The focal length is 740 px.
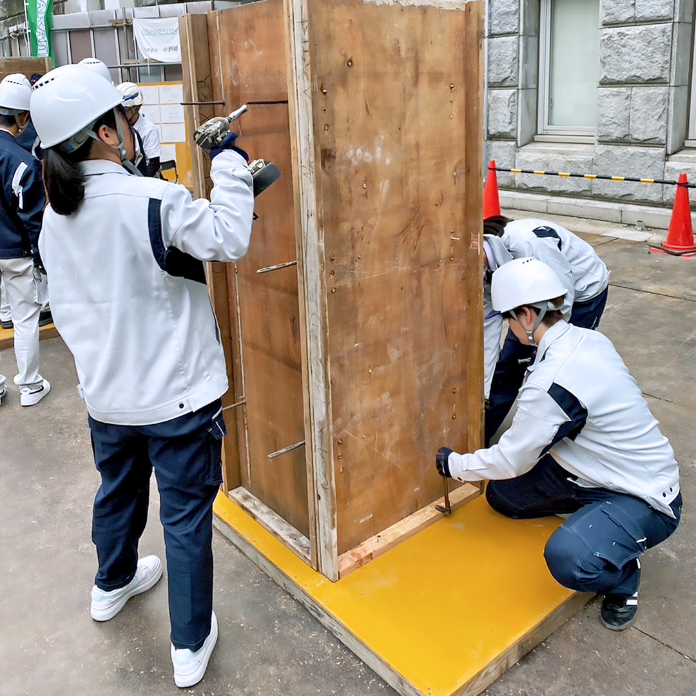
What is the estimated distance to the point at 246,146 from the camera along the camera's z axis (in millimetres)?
2697

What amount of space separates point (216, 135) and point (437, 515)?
5.64 feet

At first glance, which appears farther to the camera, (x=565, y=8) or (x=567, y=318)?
(x=565, y=8)

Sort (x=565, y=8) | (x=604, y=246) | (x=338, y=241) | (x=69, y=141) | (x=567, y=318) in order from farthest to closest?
(x=565, y=8), (x=604, y=246), (x=567, y=318), (x=338, y=241), (x=69, y=141)

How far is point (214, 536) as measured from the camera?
319cm

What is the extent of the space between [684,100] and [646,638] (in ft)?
22.7

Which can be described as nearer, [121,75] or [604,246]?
[604,246]

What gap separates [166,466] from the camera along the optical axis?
2270 mm

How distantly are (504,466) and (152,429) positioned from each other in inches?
48.0

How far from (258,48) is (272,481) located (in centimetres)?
167

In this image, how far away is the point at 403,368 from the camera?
9.13 feet

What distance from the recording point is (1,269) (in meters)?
4.72

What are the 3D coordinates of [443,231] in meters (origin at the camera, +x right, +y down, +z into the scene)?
(0.36, -0.44, 2.79)

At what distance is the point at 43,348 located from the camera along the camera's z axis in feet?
18.7

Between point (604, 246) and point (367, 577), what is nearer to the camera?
point (367, 577)

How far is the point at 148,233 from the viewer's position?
6.72 ft

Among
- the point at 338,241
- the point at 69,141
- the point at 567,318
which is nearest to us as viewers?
the point at 69,141

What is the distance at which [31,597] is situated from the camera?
9.29ft

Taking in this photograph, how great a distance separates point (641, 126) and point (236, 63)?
6605mm

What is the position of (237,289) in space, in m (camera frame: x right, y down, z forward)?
(-0.44, -0.23, 2.96)

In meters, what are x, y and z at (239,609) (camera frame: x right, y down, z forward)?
(-0.40, 0.96, 2.73)

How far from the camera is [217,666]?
8.06ft

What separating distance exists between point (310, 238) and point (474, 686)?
1467 millimetres
